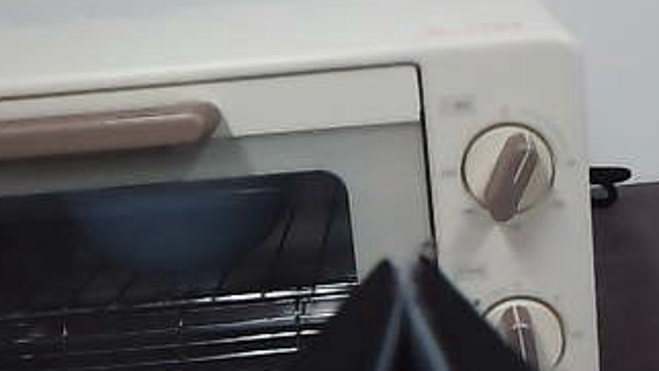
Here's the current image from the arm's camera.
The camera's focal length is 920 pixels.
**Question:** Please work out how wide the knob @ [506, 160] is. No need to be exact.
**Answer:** ~4 centimeters

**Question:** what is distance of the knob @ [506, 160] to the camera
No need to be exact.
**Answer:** ~36 centimeters

